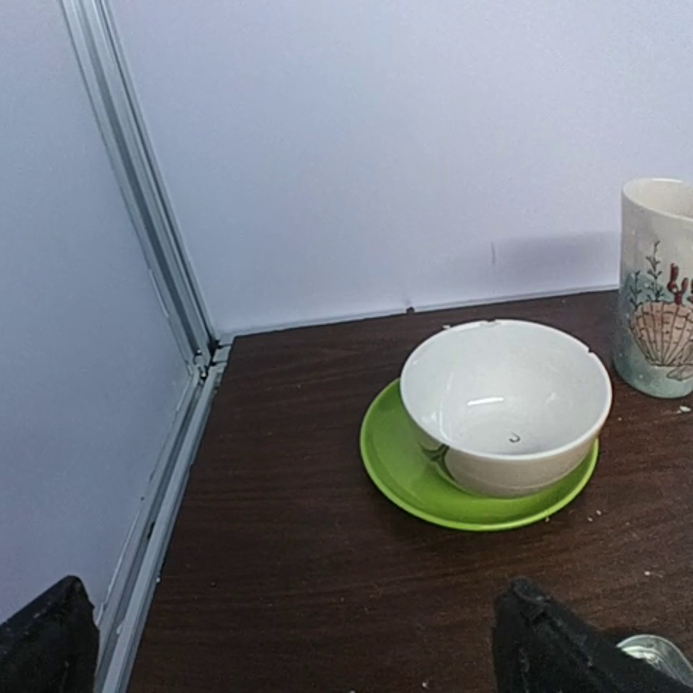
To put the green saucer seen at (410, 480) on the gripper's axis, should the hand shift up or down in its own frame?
down
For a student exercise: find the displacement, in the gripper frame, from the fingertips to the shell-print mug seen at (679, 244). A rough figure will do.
right 9 inches, then up 2 inches, then forward 6 inches
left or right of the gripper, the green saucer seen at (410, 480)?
right
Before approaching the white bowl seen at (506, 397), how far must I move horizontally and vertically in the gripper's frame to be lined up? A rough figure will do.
right 5 inches, then down 2 inches
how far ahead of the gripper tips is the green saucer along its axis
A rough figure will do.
6 inches
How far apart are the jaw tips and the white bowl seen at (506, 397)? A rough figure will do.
10 inches
